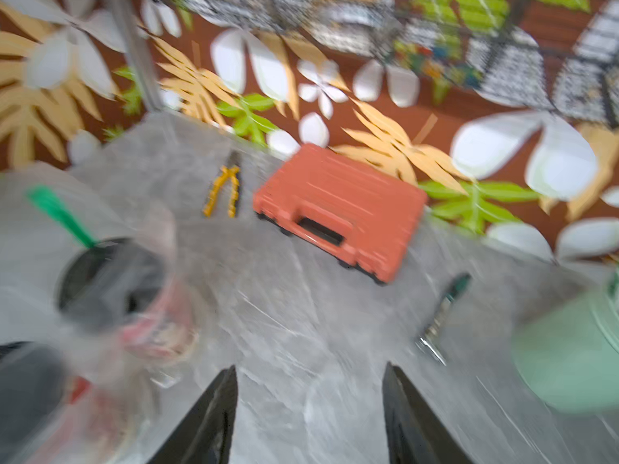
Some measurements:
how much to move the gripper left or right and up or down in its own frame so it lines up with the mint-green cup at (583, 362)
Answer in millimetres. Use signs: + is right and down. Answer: 300, 161
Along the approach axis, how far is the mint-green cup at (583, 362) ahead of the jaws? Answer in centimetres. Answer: 14
